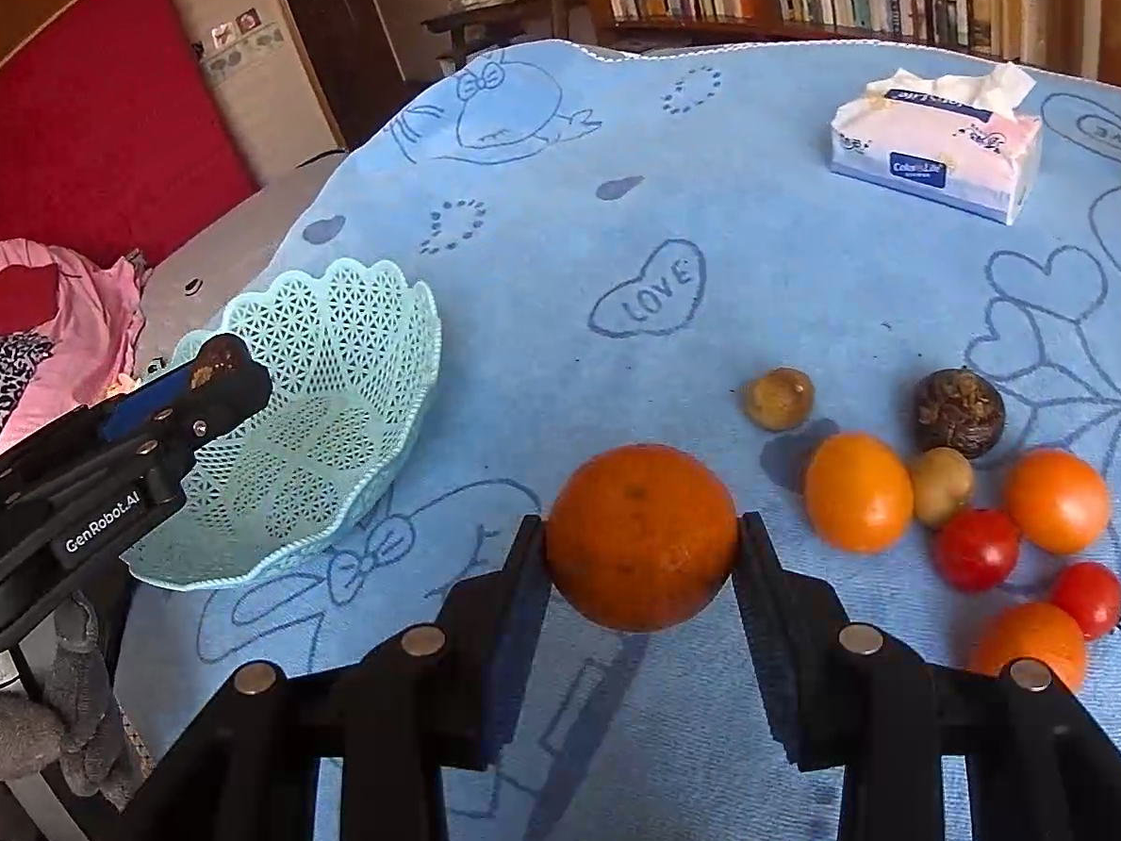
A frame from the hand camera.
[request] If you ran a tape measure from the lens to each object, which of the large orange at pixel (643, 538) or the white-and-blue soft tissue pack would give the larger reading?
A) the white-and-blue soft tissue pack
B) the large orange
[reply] A)
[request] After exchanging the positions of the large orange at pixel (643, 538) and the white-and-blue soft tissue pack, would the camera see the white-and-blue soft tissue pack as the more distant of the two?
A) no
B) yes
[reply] A)
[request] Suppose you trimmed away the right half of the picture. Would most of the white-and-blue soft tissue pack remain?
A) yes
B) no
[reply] B)
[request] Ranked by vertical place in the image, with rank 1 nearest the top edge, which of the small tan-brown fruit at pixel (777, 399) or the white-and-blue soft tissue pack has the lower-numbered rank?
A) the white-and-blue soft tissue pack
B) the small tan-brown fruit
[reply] A)
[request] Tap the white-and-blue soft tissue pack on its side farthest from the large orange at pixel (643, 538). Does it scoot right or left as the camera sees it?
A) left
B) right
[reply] A)
